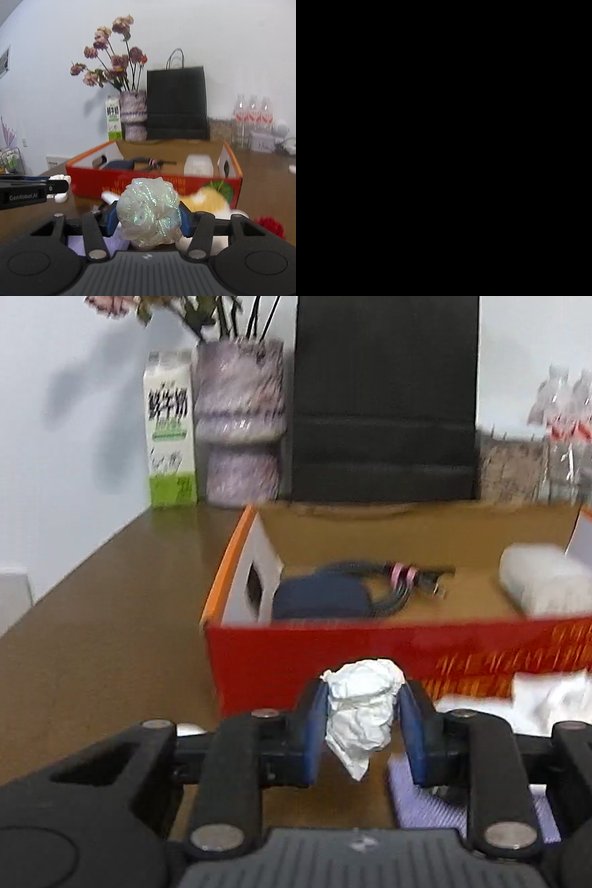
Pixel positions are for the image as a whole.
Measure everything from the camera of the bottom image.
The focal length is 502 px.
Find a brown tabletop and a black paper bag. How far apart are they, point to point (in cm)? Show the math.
Brown tabletop: pixel (102, 602), depth ≈ 41.8 cm
Black paper bag: pixel (385, 388), depth ≈ 65.8 cm
Gap across the image ≈ 38.8 cm
Depth gap = 65.8 - 41.8 = 24.0 cm
Total distance = √(gap across the image² + depth gap²) = √(38.8² + 24.0²) = 45.6 cm
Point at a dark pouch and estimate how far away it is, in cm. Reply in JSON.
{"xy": [321, 597], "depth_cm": 35.6}
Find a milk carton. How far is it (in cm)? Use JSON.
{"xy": [171, 426], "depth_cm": 67.5}
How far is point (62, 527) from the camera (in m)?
0.82
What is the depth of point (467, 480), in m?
0.70
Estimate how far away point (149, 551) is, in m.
0.54
